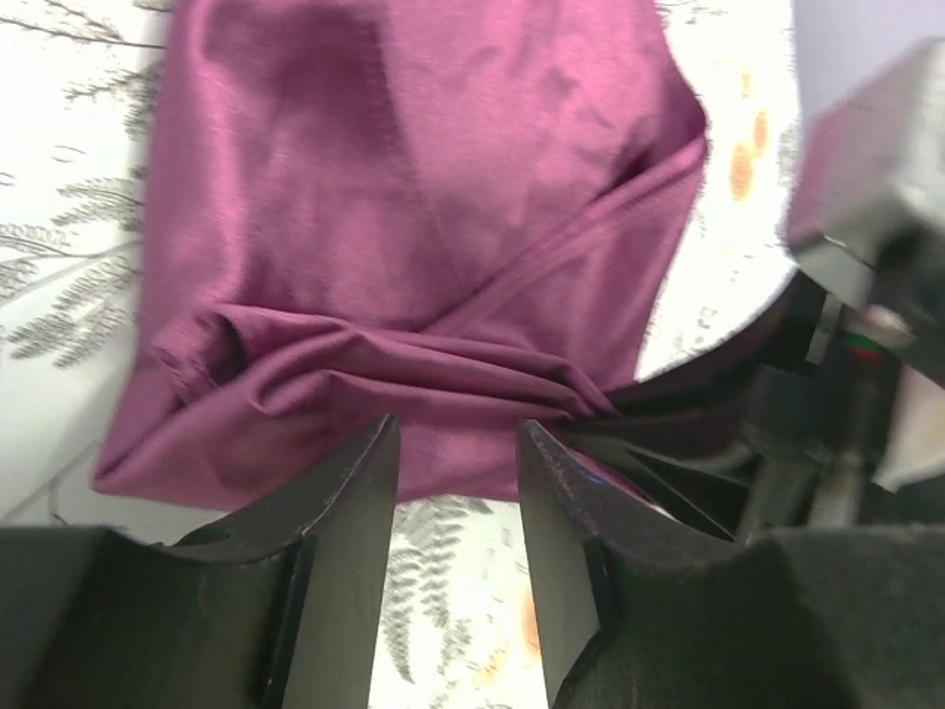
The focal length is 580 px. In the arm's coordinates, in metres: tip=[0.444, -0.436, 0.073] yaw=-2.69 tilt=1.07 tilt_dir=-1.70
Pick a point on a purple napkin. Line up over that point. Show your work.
Purple napkin: pixel (418, 203)
Spot straight below the gripper: (356, 411)
Gap right in the picture ~ 0.018 m
Gap up in the picture ~ 0.066 m
Picture right, in the arm's axes = (cos(yaw), sin(yaw)) = (cos(-2.69), sin(-2.69)) = (-0.900, -0.436)
Picture up, in the arm's axes = (-sin(yaw), cos(yaw)) = (0.436, -0.900)
Move = gap right * picture right + gap up * picture up = 0.018 * (-0.900, -0.436) + 0.066 * (0.436, -0.900) = (0.013, -0.067) m
Target = tip + move = (0.444, -0.436) + (0.013, -0.067) = (0.457, -0.503) m
Distance to move = sqrt(0.013**2 + (-0.067)**2) = 0.068 m
Already lined up (within 0.02 m)? 0.068 >= 0.02, so no
